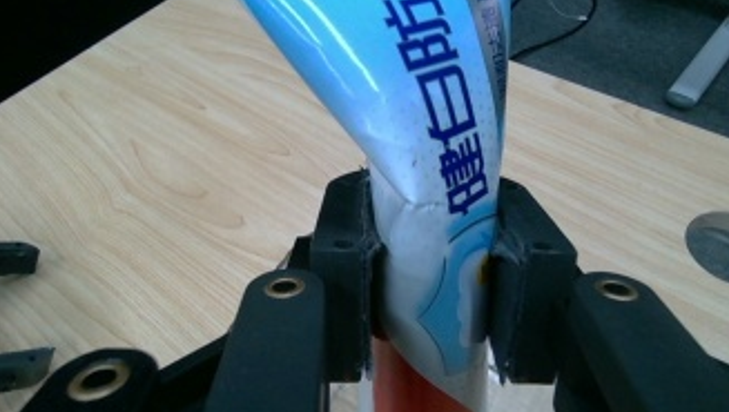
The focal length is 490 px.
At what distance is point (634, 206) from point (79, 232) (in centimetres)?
36.9

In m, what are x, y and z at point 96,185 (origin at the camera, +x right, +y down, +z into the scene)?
(-0.198, -0.015, 0.365)

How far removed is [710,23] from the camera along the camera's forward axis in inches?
52.18

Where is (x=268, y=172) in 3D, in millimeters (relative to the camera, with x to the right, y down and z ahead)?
(-68, -24, 350)

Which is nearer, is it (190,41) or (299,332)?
(299,332)

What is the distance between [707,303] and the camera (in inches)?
9.91

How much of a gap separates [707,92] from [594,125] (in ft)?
3.73

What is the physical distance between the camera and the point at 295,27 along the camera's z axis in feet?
0.24

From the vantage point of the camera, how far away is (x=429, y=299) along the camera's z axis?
85mm

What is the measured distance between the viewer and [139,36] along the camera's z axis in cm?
48.0

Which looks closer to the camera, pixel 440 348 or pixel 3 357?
pixel 440 348

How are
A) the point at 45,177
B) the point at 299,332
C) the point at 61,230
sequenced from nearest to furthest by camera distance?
1. the point at 299,332
2. the point at 61,230
3. the point at 45,177

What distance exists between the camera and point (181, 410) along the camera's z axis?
67mm

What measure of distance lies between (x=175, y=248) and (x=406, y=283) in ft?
0.89

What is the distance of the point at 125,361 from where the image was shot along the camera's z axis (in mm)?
65

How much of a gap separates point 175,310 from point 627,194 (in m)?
0.29

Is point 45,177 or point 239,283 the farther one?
point 45,177

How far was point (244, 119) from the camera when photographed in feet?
1.27

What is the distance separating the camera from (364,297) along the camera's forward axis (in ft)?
0.27

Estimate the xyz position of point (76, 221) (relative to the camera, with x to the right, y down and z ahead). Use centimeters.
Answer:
(-20.3, 1.1, 34.7)

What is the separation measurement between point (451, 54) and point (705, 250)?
11.01 inches

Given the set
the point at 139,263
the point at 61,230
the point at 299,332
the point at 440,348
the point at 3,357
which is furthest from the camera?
the point at 61,230

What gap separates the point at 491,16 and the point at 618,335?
53 millimetres
